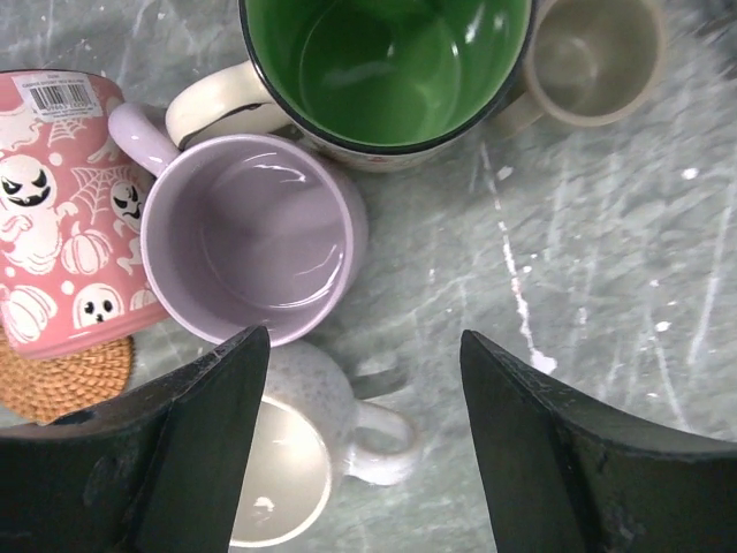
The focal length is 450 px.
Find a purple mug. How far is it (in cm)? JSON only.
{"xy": [248, 236], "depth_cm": 27.0}
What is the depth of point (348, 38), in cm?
24.1
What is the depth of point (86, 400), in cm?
28.3
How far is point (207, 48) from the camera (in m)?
0.25
